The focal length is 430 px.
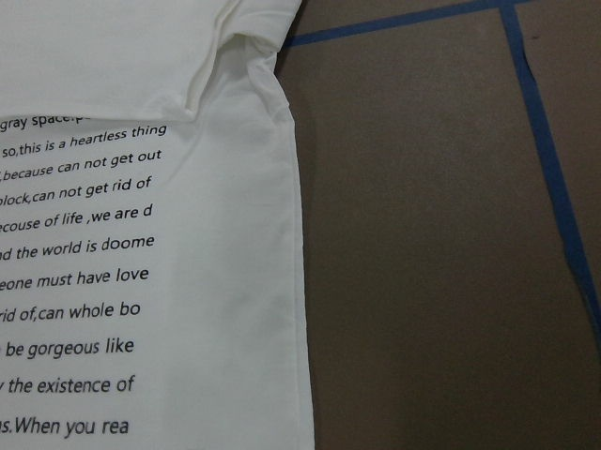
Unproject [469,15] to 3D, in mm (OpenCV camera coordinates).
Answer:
(118, -147, 305)

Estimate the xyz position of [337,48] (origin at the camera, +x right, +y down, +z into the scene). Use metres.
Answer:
(0.026, -0.129, 0.320)

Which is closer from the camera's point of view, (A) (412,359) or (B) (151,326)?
(A) (412,359)

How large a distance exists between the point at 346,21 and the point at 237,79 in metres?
0.094

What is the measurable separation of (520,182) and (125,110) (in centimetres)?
28.3

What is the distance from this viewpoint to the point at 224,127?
31.2 cm

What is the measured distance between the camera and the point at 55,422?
0.833ft

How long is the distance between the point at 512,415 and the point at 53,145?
14.08 inches

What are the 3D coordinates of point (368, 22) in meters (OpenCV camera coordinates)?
(0.050, -0.149, 0.323)

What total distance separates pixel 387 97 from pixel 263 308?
16.2 cm

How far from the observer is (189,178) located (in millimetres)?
301

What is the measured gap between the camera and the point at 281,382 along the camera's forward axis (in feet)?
0.768

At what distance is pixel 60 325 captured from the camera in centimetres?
27.7

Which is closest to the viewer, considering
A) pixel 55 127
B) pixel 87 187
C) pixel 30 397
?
pixel 30 397

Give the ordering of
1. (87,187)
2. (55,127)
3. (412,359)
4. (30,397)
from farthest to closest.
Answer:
(55,127) → (87,187) → (30,397) → (412,359)

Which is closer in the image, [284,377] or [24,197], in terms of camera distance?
[284,377]

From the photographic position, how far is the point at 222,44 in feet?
1.079

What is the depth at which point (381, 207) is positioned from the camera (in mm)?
263

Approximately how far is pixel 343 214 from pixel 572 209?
12.7cm

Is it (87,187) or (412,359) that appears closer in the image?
(412,359)

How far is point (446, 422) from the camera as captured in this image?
213 millimetres

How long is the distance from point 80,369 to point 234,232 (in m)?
0.125

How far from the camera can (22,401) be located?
0.263 m
